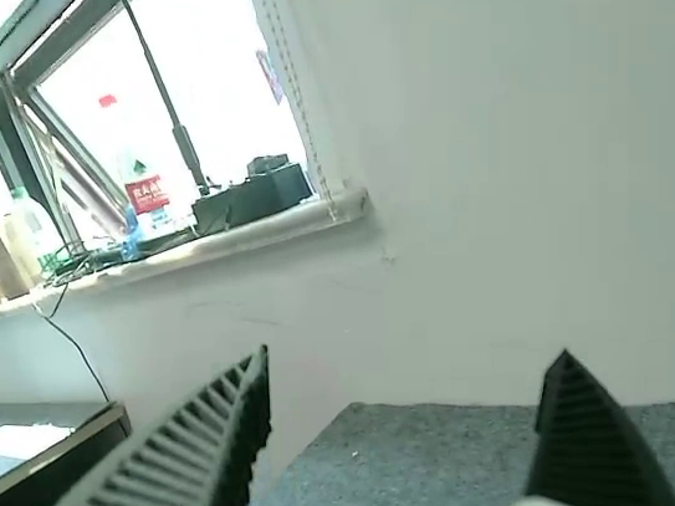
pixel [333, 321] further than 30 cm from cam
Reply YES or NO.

YES

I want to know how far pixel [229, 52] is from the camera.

80.5 cm

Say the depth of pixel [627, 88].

45.6 cm

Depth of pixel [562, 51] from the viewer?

47.5 cm

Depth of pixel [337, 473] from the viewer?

58.7 cm

